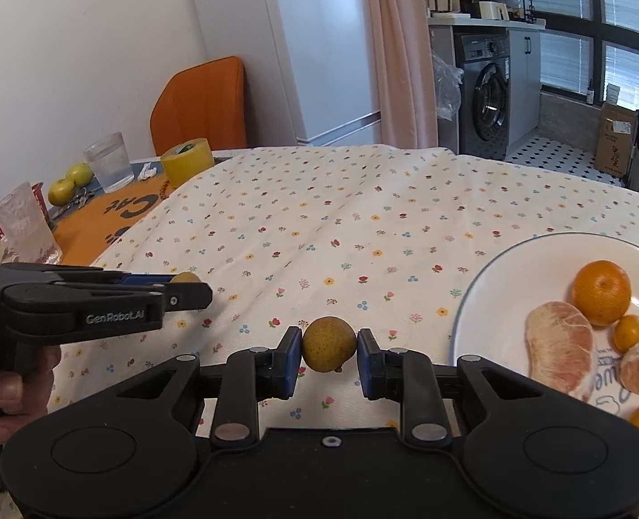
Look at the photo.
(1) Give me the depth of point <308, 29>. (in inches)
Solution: 30.5 inches.
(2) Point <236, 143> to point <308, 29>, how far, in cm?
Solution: 39.8 centimeters.
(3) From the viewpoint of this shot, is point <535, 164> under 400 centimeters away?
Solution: Yes.
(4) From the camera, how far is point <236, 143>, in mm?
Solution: 942 millimeters.
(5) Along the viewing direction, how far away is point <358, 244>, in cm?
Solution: 28.2 centimeters.
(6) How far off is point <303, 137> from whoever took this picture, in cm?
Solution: 93.4 centimeters.
